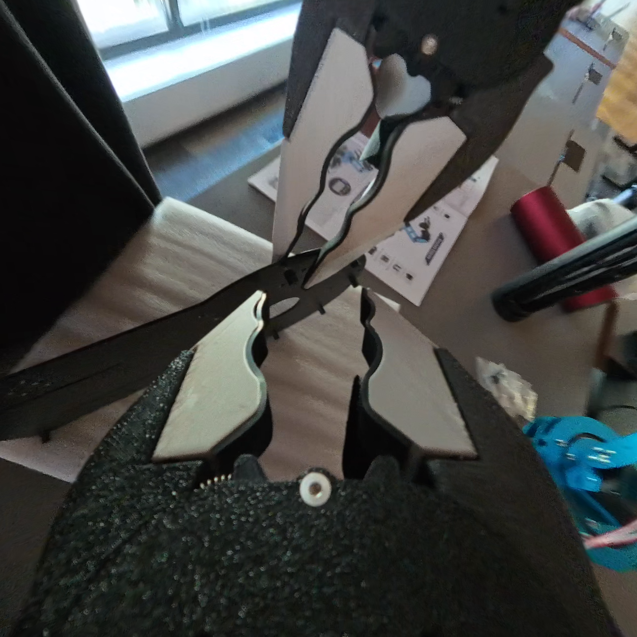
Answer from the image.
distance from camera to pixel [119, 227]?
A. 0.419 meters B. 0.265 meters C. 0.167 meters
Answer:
B.
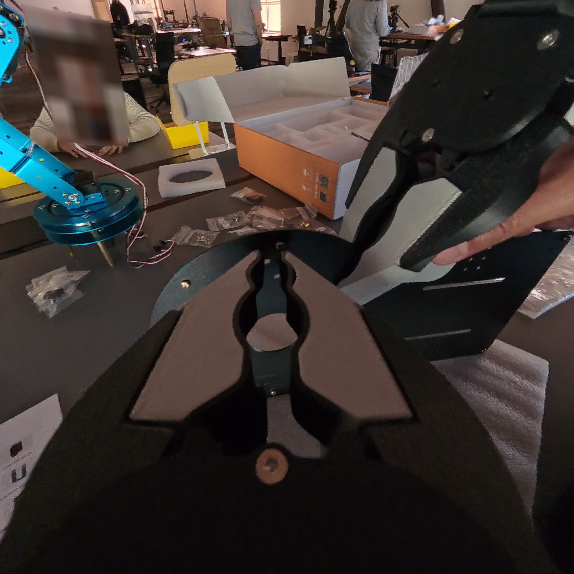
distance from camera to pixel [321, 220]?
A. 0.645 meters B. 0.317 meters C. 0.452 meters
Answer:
C.
